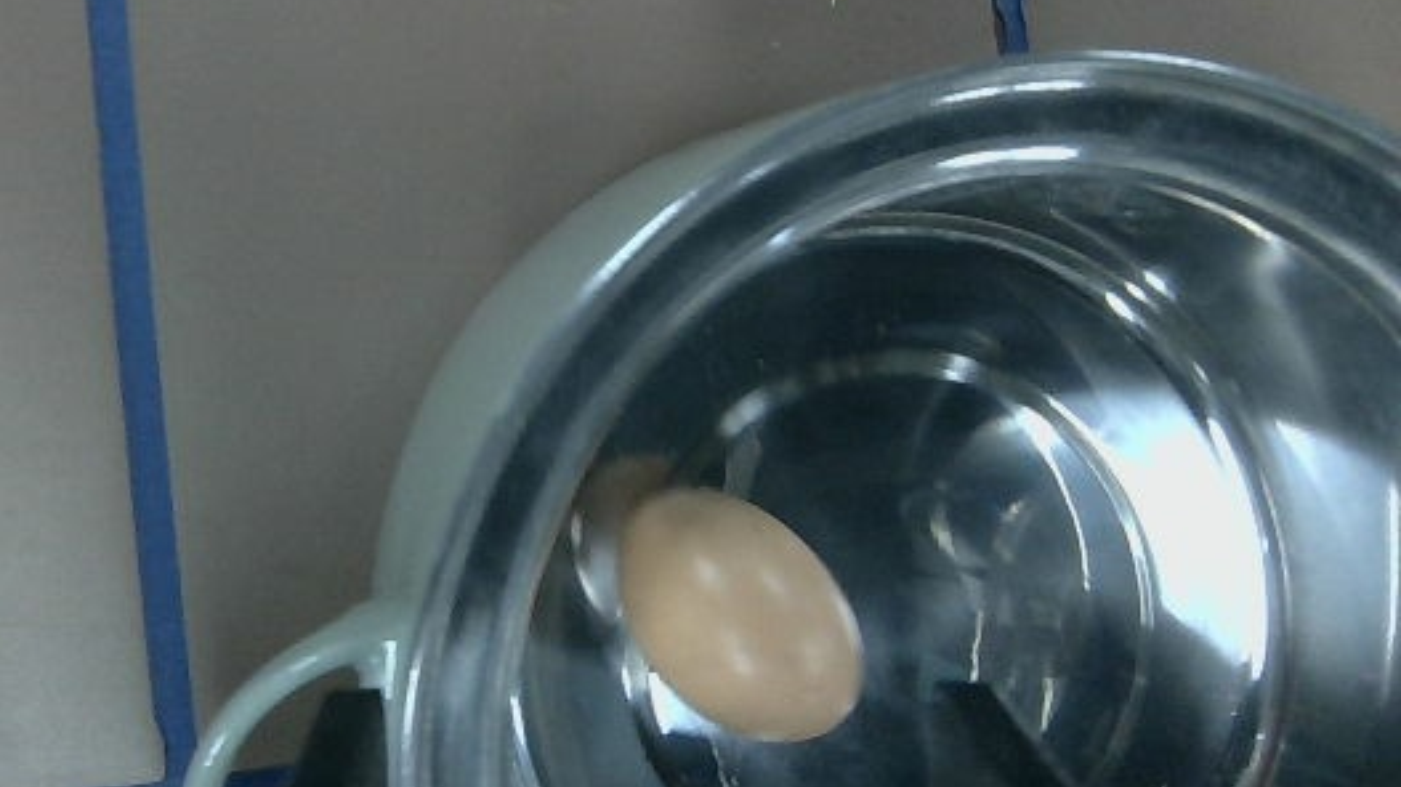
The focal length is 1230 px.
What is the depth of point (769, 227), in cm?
20.9
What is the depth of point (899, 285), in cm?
29.4
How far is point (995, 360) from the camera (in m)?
0.302
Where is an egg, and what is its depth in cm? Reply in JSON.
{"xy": [737, 615], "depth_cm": 25.8}
